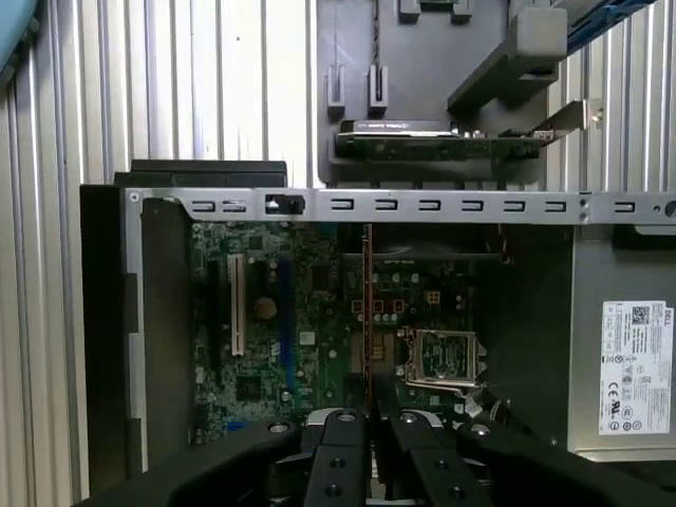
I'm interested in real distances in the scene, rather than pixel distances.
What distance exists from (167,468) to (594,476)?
0.283 feet

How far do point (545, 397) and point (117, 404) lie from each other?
250 mm

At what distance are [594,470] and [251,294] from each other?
0.309 metres

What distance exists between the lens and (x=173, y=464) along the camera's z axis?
0.087m

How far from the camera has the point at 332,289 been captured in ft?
1.218

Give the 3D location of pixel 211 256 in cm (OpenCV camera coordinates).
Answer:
(-11.1, -0.2, 36.3)

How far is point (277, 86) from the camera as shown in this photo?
0.368 meters

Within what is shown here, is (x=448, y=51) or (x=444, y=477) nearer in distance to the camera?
(x=444, y=477)

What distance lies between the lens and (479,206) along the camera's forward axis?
0.212m

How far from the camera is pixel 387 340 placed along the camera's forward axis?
372mm

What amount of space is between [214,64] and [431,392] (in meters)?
0.351

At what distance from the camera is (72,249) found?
14.40 inches

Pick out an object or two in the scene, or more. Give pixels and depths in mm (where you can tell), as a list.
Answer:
- processor socket [442, 358]: 379 mm
- ram [368, 306]
- expansion card [444, 144]: 312 mm

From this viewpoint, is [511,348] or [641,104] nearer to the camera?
[511,348]

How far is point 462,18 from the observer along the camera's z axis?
1.190 ft

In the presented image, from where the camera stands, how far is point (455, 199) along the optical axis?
21.2 centimetres

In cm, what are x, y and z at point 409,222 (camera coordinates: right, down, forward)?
(3.6, -1.8, 21.2)

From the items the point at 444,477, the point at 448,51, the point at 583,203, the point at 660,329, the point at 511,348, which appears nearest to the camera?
the point at 444,477
